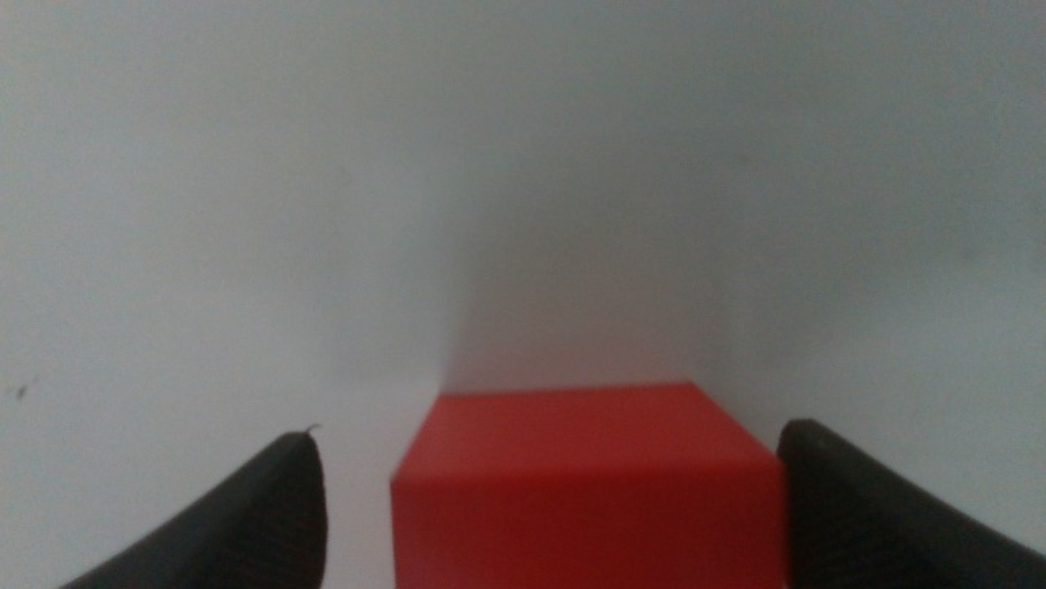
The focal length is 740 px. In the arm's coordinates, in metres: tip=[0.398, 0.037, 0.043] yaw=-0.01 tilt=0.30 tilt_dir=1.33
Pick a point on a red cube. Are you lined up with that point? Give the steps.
Red cube: pixel (581, 481)
Where the gripper would land: (547, 487)
Offset right in the image ≈ 0.004 m
Offset up in the image ≈ 0.006 m
Image right, in the arm's axes = (cos(yaw), sin(yaw)) = (cos(-0.01), sin(-0.01)) = (1.000, -0.010)
Image up, in the arm's axes = (-sin(yaw), cos(yaw)) = (0.010, 1.000)
Move = offset right * image right + offset up * image up = 0.004 * (1.000, -0.010) + 0.006 * (0.010, 1.000) = (0.004, 0.006) m
Goal = tip + move = (0.398, 0.037) + (0.004, 0.006) = (0.402, 0.043) m
Distance to move = sqrt(0.004^2 + 0.006^2) = 0.007 m
Lined up (within 0.02 m)? 0.007 < 0.02, so yes
